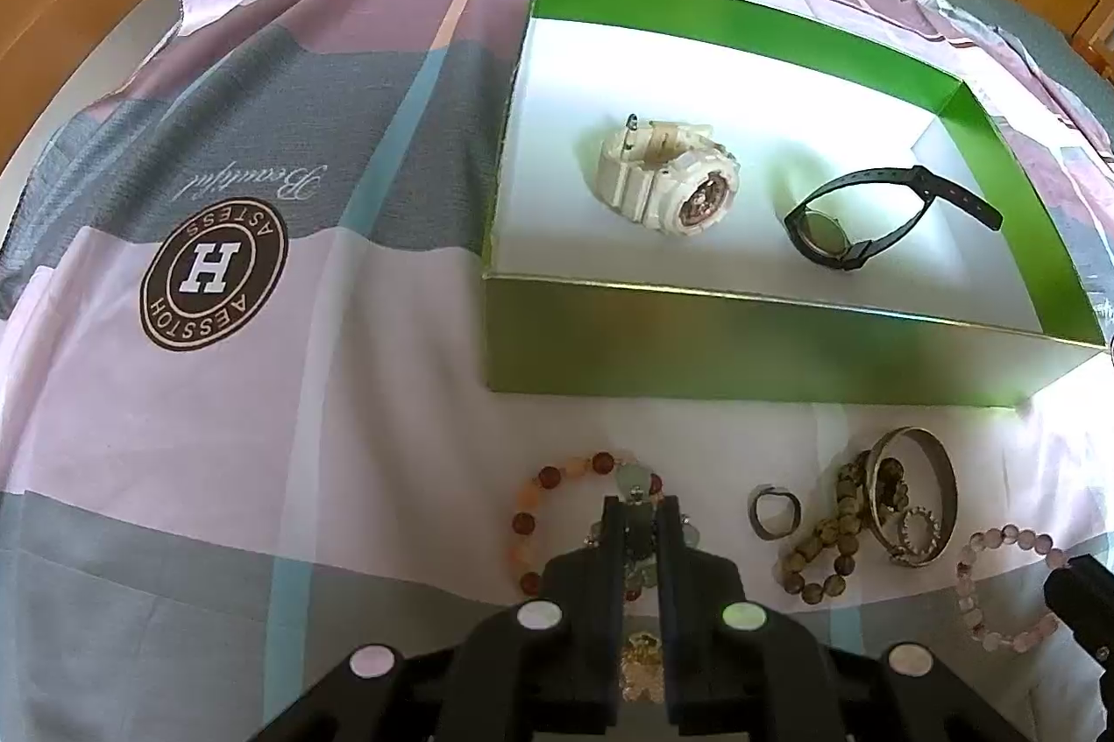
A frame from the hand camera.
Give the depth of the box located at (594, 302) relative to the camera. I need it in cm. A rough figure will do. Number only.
14
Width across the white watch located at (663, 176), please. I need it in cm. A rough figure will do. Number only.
6
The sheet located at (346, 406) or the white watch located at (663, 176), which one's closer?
sheet
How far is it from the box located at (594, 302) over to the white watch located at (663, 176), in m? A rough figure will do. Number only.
0.09
